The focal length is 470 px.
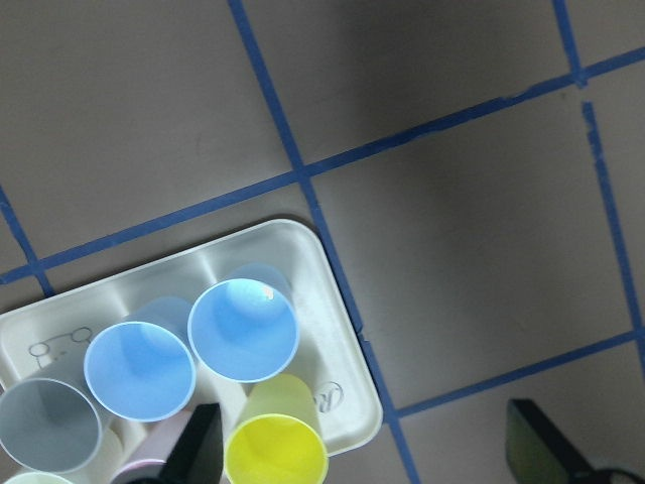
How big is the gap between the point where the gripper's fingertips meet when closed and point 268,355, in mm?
206

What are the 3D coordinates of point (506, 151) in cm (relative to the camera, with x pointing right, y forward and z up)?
(15.0, 38.8, 7.7)

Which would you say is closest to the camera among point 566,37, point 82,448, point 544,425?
point 544,425

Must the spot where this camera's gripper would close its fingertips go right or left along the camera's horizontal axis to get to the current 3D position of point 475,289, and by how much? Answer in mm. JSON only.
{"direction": "right", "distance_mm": 120}

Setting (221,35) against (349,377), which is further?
(349,377)

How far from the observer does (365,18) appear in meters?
0.363

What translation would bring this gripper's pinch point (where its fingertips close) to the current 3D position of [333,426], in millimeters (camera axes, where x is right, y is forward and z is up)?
(-5, 273, -111)

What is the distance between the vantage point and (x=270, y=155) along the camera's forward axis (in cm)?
38.3

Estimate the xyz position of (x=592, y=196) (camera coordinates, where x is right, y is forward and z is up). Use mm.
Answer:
(228, 398, 41)

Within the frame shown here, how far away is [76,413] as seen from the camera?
1.160 feet

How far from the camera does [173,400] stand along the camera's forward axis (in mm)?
343

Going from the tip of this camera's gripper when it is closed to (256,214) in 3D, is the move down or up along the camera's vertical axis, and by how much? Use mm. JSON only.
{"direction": "up", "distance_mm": 82}

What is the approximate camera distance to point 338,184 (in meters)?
0.390

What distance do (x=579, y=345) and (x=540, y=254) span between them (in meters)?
0.097

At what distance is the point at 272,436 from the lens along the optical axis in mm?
393

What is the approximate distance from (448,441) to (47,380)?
34.8 centimetres

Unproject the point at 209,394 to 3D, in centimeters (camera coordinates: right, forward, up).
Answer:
(-10.5, 42.5, -13.7)

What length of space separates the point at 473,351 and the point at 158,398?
0.271m

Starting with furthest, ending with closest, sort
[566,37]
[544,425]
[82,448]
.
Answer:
[566,37] > [82,448] > [544,425]

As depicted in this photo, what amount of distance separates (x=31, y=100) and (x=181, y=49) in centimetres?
12.6

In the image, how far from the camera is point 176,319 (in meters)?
0.360

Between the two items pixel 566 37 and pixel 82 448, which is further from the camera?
pixel 566 37

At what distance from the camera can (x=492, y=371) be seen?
43.0 centimetres

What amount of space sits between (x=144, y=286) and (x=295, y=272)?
129 mm

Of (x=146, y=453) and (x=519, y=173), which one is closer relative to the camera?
(x=146, y=453)

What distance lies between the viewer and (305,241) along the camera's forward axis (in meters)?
0.396

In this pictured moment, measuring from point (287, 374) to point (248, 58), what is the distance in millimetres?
270
